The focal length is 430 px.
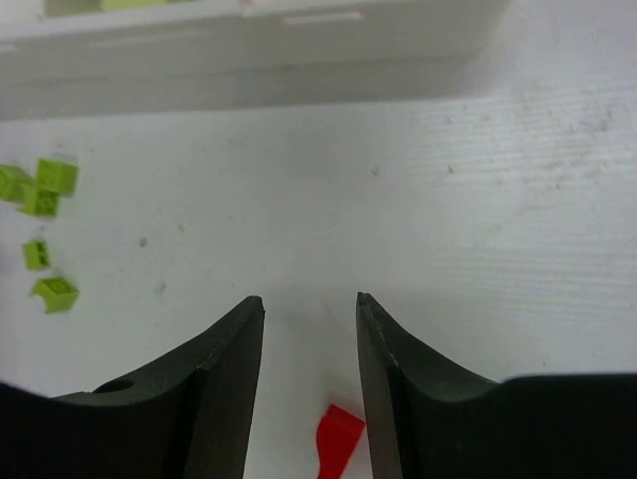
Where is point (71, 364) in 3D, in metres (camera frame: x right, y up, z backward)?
(-0.142, -0.072, -0.242)

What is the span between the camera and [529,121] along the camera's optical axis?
0.175 metres

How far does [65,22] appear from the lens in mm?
163

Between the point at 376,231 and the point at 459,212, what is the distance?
0.121ft

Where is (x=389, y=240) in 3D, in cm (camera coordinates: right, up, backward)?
(3.2, 0.0, -19.2)

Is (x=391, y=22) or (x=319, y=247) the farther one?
(x=319, y=247)

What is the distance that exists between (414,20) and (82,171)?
7.63 inches

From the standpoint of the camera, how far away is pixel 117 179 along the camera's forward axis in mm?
232

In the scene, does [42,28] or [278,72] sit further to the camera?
[278,72]

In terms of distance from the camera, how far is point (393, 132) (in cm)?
19.1

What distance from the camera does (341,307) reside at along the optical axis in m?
0.198

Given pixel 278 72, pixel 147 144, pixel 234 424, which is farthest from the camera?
pixel 147 144

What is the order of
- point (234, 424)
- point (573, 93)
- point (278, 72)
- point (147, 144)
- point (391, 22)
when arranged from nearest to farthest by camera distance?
point (234, 424) < point (391, 22) < point (573, 93) < point (278, 72) < point (147, 144)

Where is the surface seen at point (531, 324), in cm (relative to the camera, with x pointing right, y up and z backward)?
(8.9, -3.6, -17.5)

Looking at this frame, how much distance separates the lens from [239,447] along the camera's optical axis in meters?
0.106

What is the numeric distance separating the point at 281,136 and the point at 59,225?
0.143m

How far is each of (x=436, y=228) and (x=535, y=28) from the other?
0.300 feet

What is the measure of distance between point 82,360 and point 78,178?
0.103m

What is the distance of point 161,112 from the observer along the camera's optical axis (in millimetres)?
225

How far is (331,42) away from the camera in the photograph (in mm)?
169

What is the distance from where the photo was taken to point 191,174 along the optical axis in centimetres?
22.0

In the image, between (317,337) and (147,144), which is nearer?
(317,337)

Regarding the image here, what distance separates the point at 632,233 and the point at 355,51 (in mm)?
134
